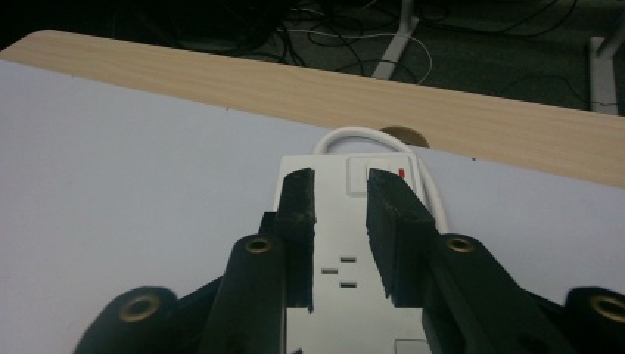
which is deeper the spot at (465, 15) or the strip seen at (341, 276) -> the spot at (465, 15)
quick check: the spot at (213, 62) or the spot at (599, 205) closer to cam? -> the spot at (599, 205)
How far off is the spot at (543, 71) from whoever took this picture? (in cm) -> 122.3 cm
Depth comparison between the spot at (207, 199) and the spot at (407, 127): which is farther? -> the spot at (407, 127)
Taking 9 cm as the threshold, is the spot at (154, 273) beyond it from the camera? Yes or no? -> yes
